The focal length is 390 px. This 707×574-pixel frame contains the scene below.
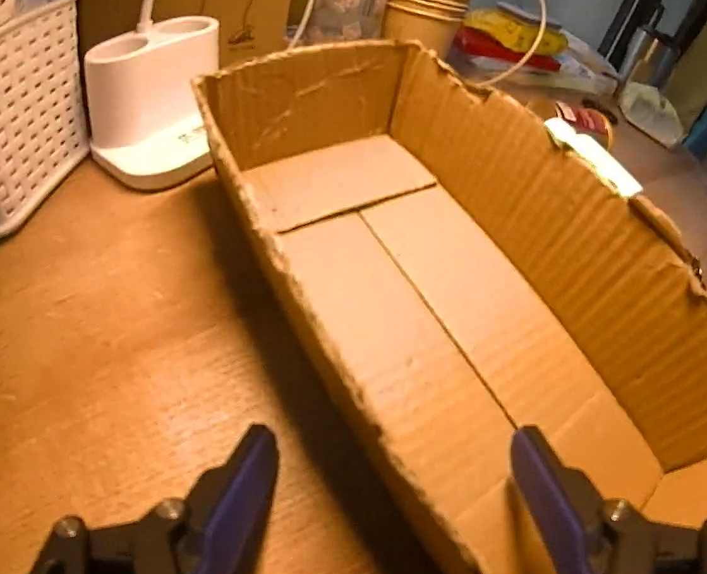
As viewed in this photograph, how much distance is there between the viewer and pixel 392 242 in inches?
7.21

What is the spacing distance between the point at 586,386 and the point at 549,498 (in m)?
0.09

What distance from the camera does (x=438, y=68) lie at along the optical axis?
0.18 metres

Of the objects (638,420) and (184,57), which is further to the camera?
(184,57)

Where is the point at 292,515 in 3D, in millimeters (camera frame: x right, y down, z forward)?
(-22, 73, 109)

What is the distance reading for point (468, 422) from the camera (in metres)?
0.14

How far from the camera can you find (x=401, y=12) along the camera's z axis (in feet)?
0.86

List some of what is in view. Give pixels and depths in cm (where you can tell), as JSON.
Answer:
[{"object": "white basket", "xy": [1, 107]}, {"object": "empty open cardboard box", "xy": [457, 303], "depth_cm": 16.7}]

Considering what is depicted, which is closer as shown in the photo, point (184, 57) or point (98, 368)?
point (98, 368)

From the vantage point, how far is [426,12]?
25.4 cm

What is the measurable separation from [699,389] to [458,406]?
0.11 meters

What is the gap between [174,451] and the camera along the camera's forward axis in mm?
115

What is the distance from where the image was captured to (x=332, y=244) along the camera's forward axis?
0.18 metres

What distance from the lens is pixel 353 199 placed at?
0.648 feet

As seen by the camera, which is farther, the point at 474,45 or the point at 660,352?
the point at 474,45

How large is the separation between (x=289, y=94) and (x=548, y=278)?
0.528 feet

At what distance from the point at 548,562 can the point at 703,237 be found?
391mm

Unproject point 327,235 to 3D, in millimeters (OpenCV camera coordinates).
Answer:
(-12, -25, 182)
